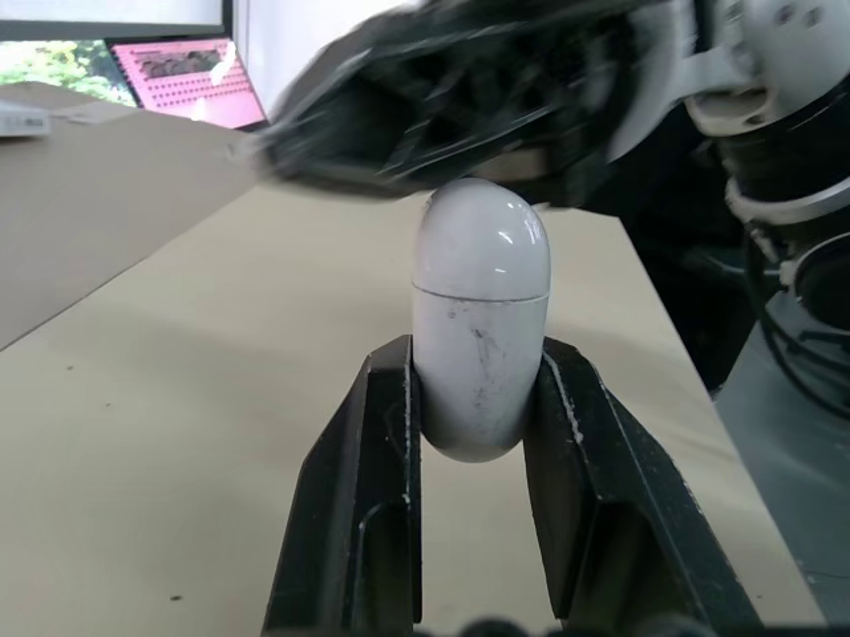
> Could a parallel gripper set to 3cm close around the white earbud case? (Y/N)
Y.
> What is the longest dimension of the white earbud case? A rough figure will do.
4cm.
